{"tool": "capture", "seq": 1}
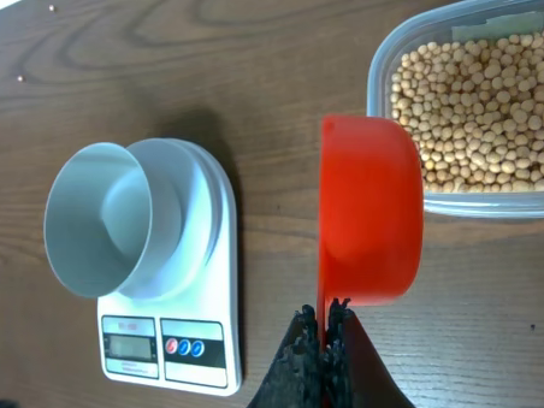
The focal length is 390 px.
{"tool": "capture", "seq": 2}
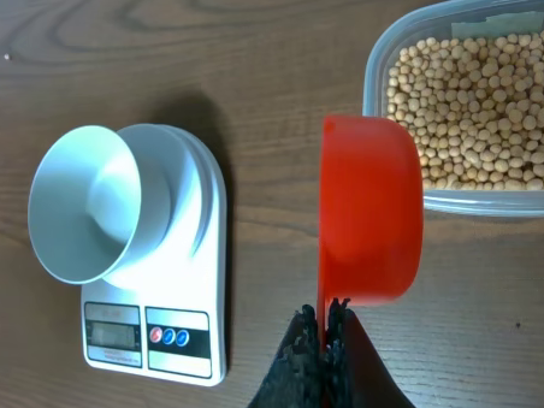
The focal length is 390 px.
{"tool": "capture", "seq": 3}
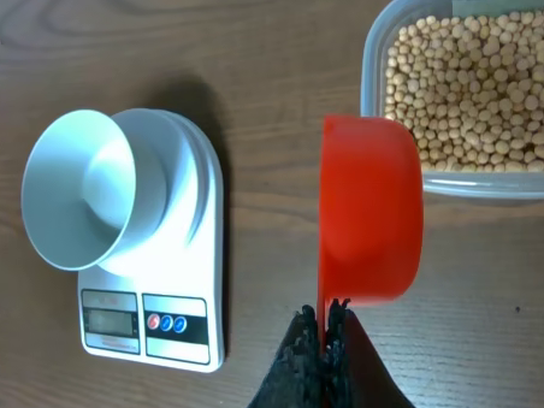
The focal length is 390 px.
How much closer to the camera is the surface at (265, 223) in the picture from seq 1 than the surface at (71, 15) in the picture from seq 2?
13.8 cm
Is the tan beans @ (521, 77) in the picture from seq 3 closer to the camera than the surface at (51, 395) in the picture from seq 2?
Yes
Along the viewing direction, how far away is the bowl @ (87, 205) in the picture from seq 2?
36.3 cm
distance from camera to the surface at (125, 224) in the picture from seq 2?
34.7 cm
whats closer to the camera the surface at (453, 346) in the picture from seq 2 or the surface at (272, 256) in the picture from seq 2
The surface at (453, 346) in the picture from seq 2
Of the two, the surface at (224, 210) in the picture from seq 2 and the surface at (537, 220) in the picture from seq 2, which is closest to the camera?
The surface at (537, 220) in the picture from seq 2
